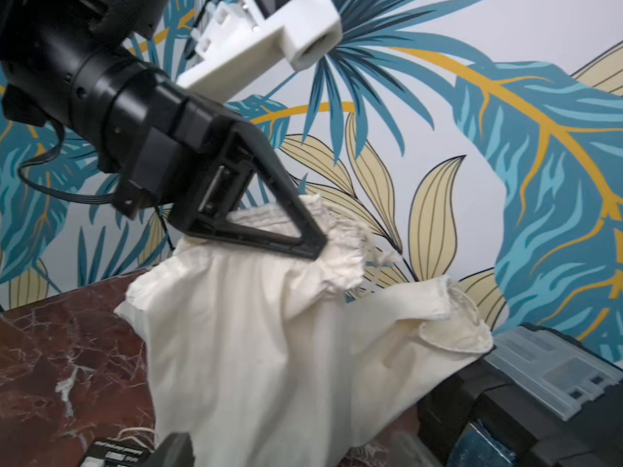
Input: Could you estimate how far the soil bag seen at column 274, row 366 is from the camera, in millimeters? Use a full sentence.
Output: The soil bag seen at column 274, row 366 has a depth from the camera of 203 mm.
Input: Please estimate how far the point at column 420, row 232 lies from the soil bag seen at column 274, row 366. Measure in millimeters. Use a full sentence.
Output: Measured in 3D, the distance from the point at column 420, row 232 to the soil bag seen at column 274, row 366 is 444 mm.
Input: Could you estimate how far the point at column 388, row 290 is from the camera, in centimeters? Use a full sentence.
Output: Measured from the camera, the point at column 388, row 290 is 35.6 cm away.
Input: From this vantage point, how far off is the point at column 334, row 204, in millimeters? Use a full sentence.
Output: From where the picture was taken, the point at column 334, row 204 is about 676 mm away.
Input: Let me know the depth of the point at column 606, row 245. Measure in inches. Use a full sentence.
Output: The distance between the lens and the point at column 606, row 245 is 18.0 in.
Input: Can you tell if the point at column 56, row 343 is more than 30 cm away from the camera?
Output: Yes.
